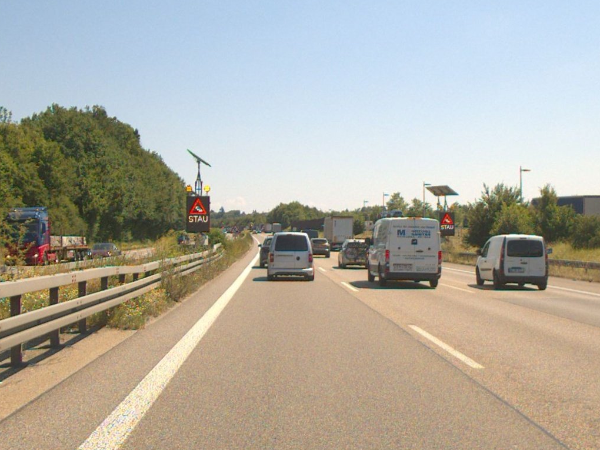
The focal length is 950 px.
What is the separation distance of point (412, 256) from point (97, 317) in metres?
16.5

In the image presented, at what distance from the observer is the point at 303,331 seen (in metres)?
15.9

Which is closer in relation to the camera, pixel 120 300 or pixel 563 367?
pixel 563 367

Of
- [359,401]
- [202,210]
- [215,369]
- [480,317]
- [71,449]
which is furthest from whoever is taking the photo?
[202,210]

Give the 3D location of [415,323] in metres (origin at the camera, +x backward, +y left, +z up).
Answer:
(-17.84, -2.16, -1.76)

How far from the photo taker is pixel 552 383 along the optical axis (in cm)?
1040

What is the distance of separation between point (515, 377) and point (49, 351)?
626 cm

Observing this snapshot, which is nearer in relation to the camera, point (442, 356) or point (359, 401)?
point (359, 401)

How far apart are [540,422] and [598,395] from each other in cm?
178

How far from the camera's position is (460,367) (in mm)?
11606

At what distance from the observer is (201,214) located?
56.2 metres

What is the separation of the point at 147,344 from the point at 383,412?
624 cm

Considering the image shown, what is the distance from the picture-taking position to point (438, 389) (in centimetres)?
992

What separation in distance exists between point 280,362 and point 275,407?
328 cm

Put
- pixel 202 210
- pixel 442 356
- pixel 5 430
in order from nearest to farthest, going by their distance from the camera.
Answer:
pixel 5 430, pixel 442 356, pixel 202 210

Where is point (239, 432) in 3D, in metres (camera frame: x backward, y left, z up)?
(-7.55, 0.49, -1.57)

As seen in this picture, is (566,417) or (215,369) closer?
(566,417)

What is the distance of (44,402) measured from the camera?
9004mm

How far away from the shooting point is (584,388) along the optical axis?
10.1 meters

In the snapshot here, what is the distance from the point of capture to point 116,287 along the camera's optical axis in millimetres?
18827

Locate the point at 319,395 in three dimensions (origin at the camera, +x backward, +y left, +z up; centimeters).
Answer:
(-943, -19, -162)

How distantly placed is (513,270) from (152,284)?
45.5 ft

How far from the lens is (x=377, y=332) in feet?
51.7
